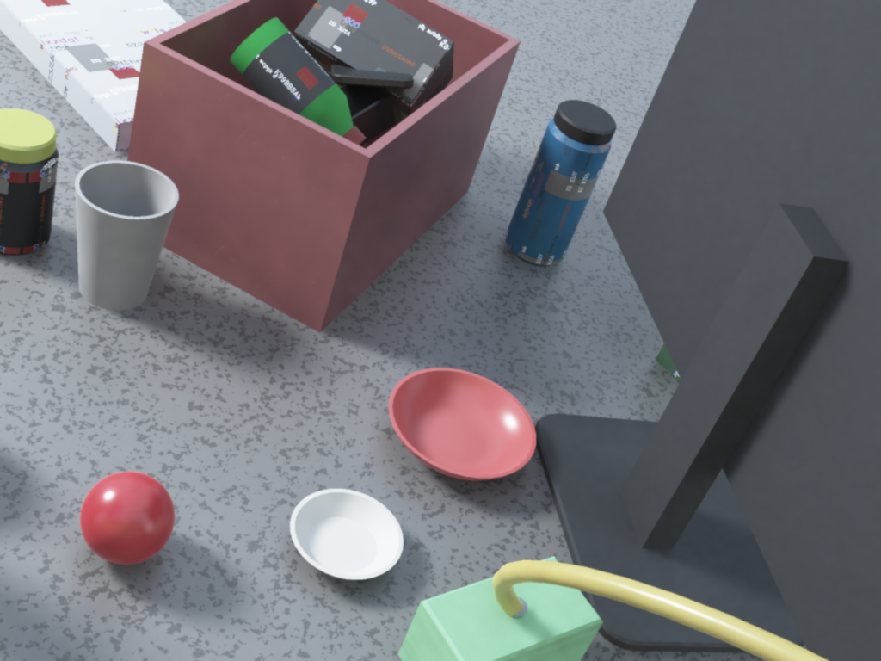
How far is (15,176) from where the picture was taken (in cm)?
87.7

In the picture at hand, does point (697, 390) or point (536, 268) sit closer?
point (697, 390)

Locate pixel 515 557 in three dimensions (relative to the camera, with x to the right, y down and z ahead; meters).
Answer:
(0.053, 0.160, 0.836)

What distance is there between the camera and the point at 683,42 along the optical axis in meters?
0.935

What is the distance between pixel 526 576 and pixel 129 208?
1.495ft

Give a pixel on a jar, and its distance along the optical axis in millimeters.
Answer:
(560, 182), 1065 millimeters

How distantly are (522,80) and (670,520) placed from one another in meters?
0.731

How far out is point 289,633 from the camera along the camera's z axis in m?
0.735

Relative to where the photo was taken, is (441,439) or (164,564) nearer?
(164,564)

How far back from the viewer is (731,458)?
2.659ft

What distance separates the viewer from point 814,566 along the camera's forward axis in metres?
0.713

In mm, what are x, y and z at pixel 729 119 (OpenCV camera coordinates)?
(209, -153, 858)

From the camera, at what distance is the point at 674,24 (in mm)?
1714

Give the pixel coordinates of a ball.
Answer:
[127,517]

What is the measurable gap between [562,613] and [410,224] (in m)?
0.433

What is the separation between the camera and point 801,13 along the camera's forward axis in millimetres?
784

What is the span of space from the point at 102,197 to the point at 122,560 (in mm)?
315

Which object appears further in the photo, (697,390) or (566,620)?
(697,390)

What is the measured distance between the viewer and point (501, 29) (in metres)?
1.527
